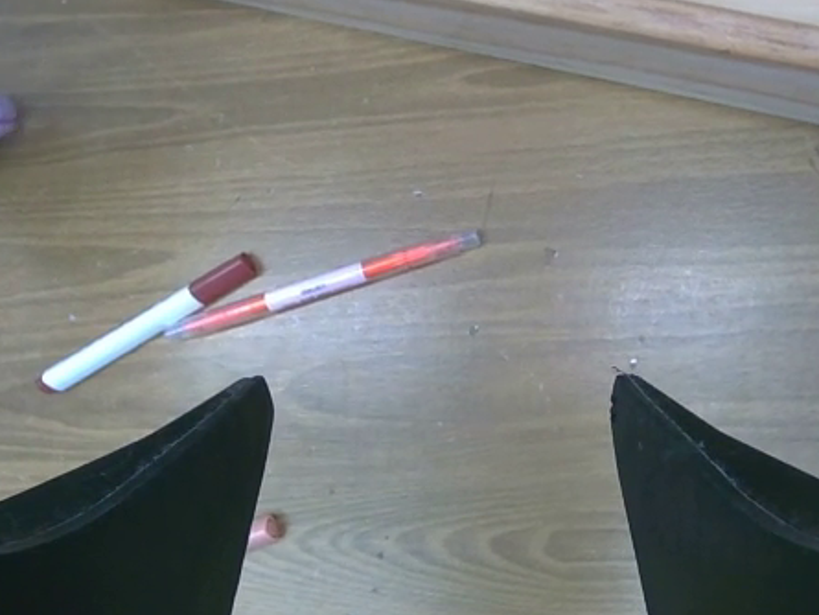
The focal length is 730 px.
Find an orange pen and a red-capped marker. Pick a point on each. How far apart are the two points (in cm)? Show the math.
Orange pen: pixel (334, 280), depth ≈ 33.1 cm
Red-capped marker: pixel (149, 324), depth ≈ 34.4 cm
Gap in the image plane ≈ 9.3 cm
Depth gap = 34.4 − 33.1 = 1.3 cm
Distance = √(gap in the image plane² + depth gap²) = √(9.3² + 1.3²) = 9.4 cm
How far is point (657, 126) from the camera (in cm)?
32.0
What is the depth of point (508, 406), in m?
0.32
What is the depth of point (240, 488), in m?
0.13
